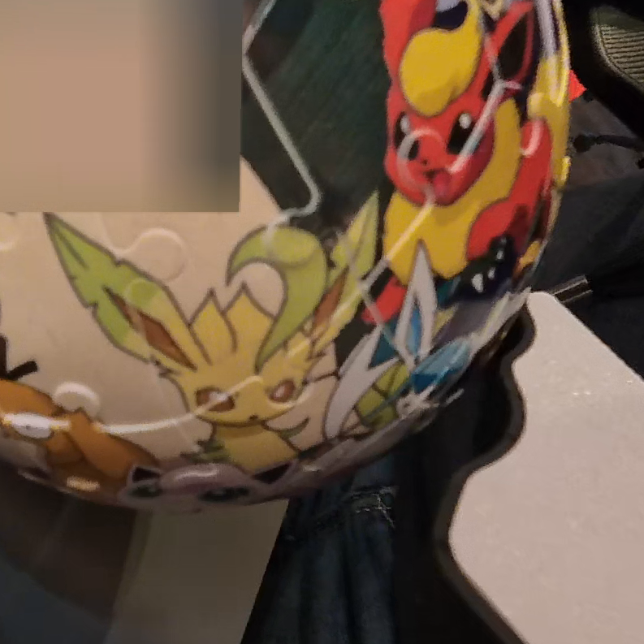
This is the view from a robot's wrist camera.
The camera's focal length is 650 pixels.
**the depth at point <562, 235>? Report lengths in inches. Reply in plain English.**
It's about 12.8in away.

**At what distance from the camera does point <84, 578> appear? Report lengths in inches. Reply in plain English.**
That's 6.1in.

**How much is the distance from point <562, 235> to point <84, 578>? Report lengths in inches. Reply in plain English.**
That's roughly 10.2in.

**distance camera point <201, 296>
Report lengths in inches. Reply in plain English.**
About 2.8in.

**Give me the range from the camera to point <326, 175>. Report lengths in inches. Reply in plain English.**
Roughly 2.9in.

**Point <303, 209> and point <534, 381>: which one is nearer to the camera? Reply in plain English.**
Point <303, 209> is nearer.

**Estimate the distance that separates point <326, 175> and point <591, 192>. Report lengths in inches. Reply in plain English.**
The distance is about 11.7in.

